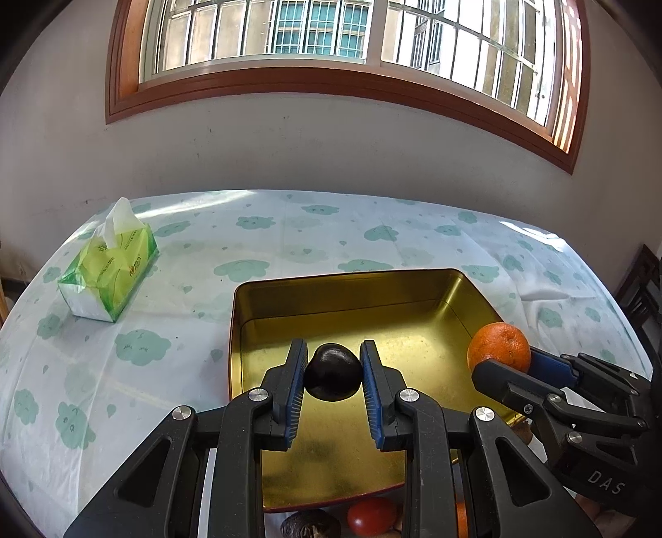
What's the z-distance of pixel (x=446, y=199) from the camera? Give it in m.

0.642m.

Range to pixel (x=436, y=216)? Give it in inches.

19.6in.

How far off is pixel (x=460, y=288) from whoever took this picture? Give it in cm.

26.0cm.

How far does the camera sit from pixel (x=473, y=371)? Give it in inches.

4.4in.

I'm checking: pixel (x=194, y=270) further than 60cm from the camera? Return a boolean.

False

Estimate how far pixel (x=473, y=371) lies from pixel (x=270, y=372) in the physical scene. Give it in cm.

10.1cm.

